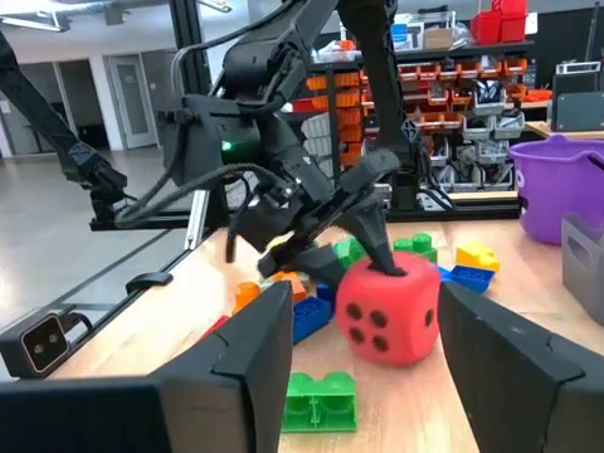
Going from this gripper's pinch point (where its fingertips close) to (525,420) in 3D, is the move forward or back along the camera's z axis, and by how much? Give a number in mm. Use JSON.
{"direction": "back", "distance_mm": 44}

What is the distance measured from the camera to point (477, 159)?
2.182 metres

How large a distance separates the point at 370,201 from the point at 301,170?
2.64 inches

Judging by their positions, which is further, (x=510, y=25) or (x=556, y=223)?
(x=510, y=25)

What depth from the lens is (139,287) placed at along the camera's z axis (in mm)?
573

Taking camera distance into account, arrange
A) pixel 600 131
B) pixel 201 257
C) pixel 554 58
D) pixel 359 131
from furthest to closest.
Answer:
1. pixel 554 58
2. pixel 359 131
3. pixel 600 131
4. pixel 201 257

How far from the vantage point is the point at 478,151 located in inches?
84.64

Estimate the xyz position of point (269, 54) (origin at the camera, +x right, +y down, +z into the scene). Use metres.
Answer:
(-0.027, -0.147, 0.353)

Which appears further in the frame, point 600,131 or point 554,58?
point 554,58

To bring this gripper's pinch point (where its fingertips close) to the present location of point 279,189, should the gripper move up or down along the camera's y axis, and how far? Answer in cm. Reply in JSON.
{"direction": "up", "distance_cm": 4.9}

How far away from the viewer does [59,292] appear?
251.0cm

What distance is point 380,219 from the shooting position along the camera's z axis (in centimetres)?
35.7

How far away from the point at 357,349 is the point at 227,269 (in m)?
0.289

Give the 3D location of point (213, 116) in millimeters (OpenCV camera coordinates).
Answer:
(-70, -88, 331)

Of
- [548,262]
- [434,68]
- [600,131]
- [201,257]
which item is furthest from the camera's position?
[434,68]

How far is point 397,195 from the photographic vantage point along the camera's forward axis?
0.723 metres

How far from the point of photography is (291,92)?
36.4cm

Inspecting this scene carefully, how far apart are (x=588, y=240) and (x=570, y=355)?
0.403 meters

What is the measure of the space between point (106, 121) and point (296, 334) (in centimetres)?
501.1

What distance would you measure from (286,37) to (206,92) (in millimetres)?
403

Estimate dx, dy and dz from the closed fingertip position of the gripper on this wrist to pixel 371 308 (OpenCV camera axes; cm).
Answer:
(4.1, 5.0, 23.0)

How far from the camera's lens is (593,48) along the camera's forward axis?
329.4 cm

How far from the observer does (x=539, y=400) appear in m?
0.061

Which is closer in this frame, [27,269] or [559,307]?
[559,307]

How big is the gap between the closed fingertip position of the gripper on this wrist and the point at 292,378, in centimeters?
23.0

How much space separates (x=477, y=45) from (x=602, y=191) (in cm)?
192.2

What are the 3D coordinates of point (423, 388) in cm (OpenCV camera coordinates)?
(10.0, 13.3, 32.6)
